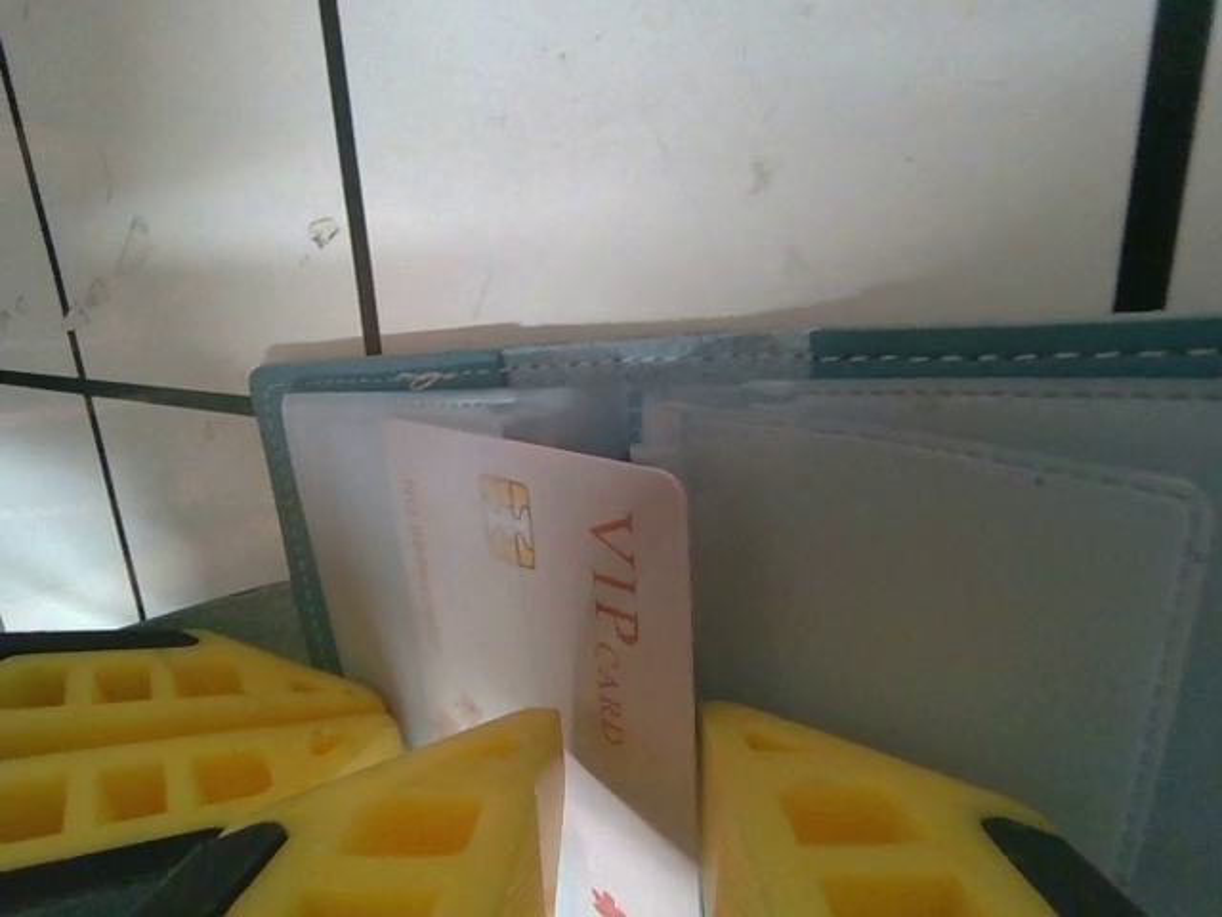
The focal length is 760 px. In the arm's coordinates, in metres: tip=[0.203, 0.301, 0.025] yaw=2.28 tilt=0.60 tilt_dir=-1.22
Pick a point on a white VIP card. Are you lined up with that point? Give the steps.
White VIP card: pixel (545, 554)
Spot straight below the gripper: (627, 745)
Error right in the picture ~ -0.010 m
Error up in the picture ~ 0.024 m
Picture right, in the arm's axes = (cos(yaw), sin(yaw)) = (cos(2.28), sin(2.28)) = (-0.651, 0.759)
Picture up, in the arm's axes = (-sin(yaw), cos(yaw)) = (-0.759, -0.651)
Move = error right * picture right + error up * picture up = -0.010 * (-0.651, 0.759) + 0.024 * (-0.759, -0.651) = (-0.012, -0.023) m
Goal = tip + move = (0.203, 0.301) + (-0.012, -0.023) = (0.191, 0.278) m
Length of the move = sqrt((-0.012)**2 + (-0.023)**2) = 0.026 m
Lined up (within 0.02 m)? 0.026 >= 0.02, so no
